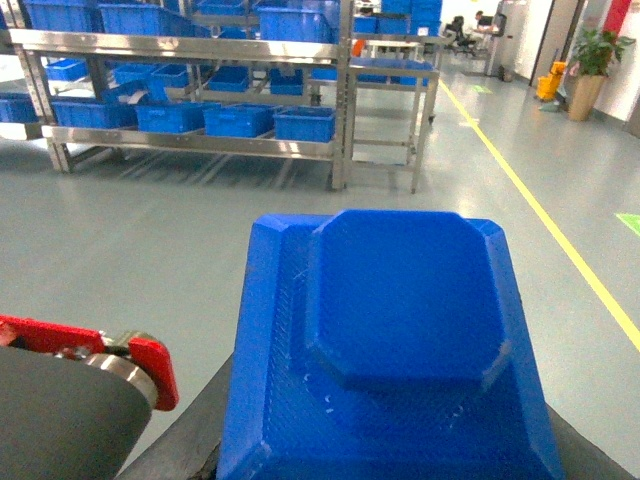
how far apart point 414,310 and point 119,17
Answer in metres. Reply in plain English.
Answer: The estimated distance from point 119,17 to point 414,310 is 2.766 metres.
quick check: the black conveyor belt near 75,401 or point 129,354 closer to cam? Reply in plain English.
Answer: Out of the black conveyor belt near 75,401 and point 129,354, closest to the camera is the black conveyor belt near 75,401.
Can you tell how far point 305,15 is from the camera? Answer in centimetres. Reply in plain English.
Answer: Point 305,15 sits 212.3 centimetres from the camera.
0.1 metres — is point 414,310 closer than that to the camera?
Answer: yes
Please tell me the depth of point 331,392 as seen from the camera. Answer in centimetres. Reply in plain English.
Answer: From the viewpoint of this photo, point 331,392 is 6.1 centimetres away.
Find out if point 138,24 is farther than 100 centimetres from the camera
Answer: yes
